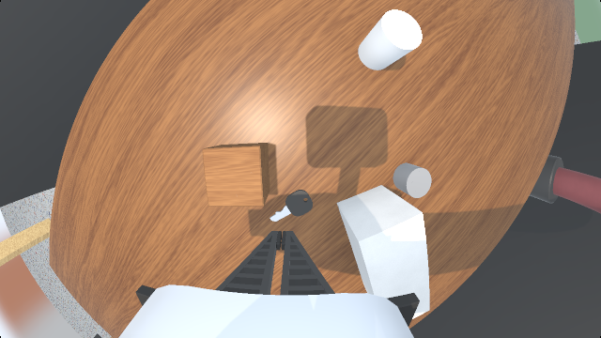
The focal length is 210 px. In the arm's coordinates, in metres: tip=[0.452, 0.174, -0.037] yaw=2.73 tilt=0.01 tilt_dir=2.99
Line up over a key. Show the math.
Key: pixel (295, 206)
Going straight down, the gripper lands at: (285, 206)
Error right in the image ≈ 0.009 m
Error up in the image ≈ 0.000 m
Image right, in the arm's axes = (cos(yaw), sin(yaw)) = (cos(2.73), sin(2.73)) = (-0.916, 0.400)
Image up, in the arm's axes = (-sin(yaw), cos(yaw)) = (-0.400, -0.916)
Move = error right × image right + error up × image up = 0.009 × (-0.916, 0.400) + 0.000 × (-0.400, -0.916) = (-0.008, 0.004) m
New position = tip + move = (0.452, 0.174) + (-0.008, 0.004) = (0.444, 0.178) m
Distance to move = √((-0.008)² + 0.004²) = 0.009 m
Lined up before moving (within 0.02 m)? 0.009 < 0.02, so yes
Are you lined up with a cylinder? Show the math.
Cylinder: pixel (412, 179)
Going straight down, the gripper lands at: (285, 206)
Error right in the image ≈ 0.109 m
Error up in the image ≈ 0.029 m
Image right, in the arm's axes = (cos(yaw), sin(yaw)) = (cos(2.73), sin(2.73)) = (-0.916, 0.400)
Image up, in the arm's axes = (-sin(yaw), cos(yaw)) = (-0.400, -0.916)
Move = error right × image right + error up × image up = 0.109 × (-0.916, 0.400) + 0.029 × (-0.400, -0.916) = (-0.111, 0.017) m
New position = tip + move = (0.452, 0.174) + (-0.111, 0.017) = (0.341, 0.191) m
Distance to move = √((-0.111)² + 0.017²) = 0.112 m
Lined up (within 0.02 m)? 0.112 ≥ 0.02, so no
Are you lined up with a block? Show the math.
Block: pixel (237, 175)
Going straight down, the gripper lands at: (285, 206)
Error right in the image ≈ -0.032 m
Error up in the image ≈ 0.038 m
Image right, in the arm's axes = (cos(yaw), sin(yaw)) = (cos(2.73), sin(2.73)) = (-0.916, 0.400)
Image up, in the arm's axes = (-sin(yaw), cos(yaw)) = (-0.400, -0.916)
Move = error right × image right + error up × image up = -0.032 × (-0.916, 0.400) + 0.038 × (-0.400, -0.916) = (0.014, -0.048) m
New position = tip + move = (0.452, 0.174) + (0.014, -0.048) = (0.466, 0.126) m
Distance to move = √(0.014² + (-0.048)²) = 0.050 m
Lined up (within 0.02 m)? 0.050 ≥ 0.02, so no
